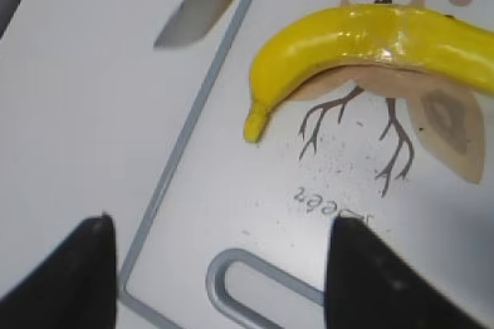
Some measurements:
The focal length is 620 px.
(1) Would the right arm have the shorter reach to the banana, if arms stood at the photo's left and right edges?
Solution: yes
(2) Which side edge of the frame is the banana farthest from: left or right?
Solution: left
